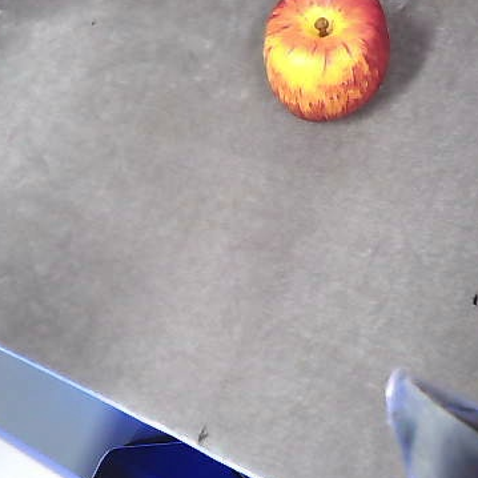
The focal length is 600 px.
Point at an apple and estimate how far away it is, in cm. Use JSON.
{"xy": [326, 44], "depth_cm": 31.5}
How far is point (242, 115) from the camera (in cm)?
39.5
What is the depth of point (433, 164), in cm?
33.7
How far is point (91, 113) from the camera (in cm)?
44.4
